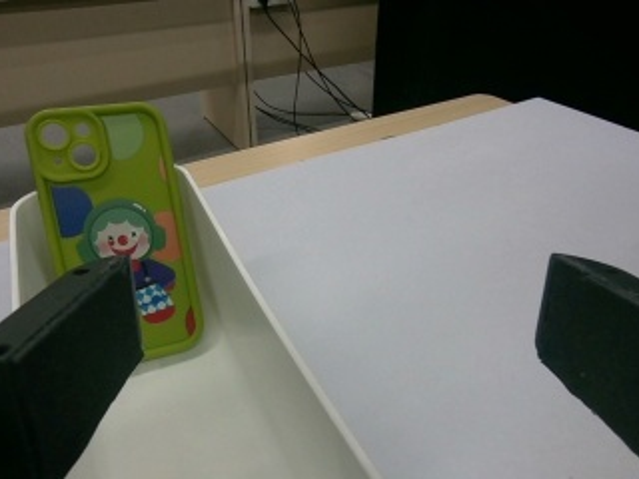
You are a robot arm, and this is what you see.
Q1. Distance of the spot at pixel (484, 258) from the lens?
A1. Approx. 362 millimeters

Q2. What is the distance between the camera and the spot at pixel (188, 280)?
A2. Approx. 262 millimeters

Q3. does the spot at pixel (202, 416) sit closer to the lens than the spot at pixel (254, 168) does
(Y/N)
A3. Y

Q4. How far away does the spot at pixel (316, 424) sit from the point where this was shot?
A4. Approx. 154 millimeters

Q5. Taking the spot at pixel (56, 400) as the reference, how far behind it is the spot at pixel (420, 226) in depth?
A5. Approx. 332 millimeters

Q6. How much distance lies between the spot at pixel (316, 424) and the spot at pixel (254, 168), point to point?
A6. Approx. 392 millimeters

